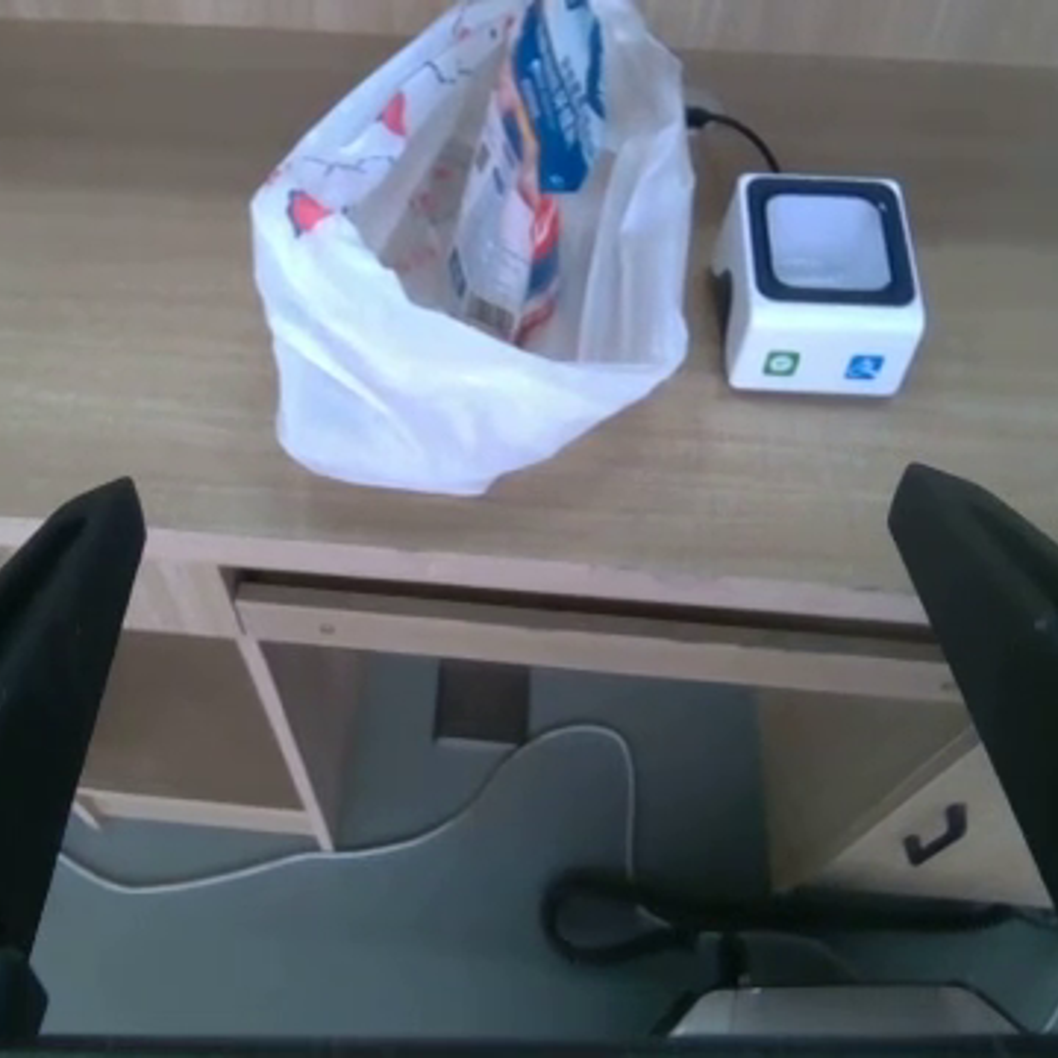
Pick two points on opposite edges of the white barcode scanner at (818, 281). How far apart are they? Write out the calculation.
True span ≈ 11.8 cm
Edges: (814, 391), (823, 176)
Apparent span = sqrt((823 - 814)^2 + (391 - 176)^2) = 215 px
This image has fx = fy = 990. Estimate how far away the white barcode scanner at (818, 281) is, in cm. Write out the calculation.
Distance = focal length * true span / apparent span = 990 * 11.8 / 215 = 54.3 cm
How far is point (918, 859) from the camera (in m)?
0.781
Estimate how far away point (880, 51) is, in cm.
69.9
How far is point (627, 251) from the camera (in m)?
0.516
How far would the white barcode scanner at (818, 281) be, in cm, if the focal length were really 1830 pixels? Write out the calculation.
Distance = focal length * true span / apparent span = 1830 * 11.8 / 215 = 100.4 cm
